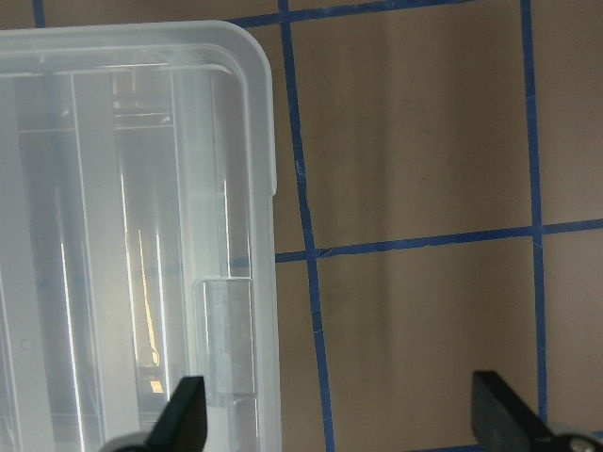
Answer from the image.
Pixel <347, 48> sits 17.1 in from the camera.
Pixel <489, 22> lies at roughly 16.9 in from the camera.
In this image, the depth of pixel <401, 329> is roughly 18.5 in.
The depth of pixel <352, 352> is 18.7 in.
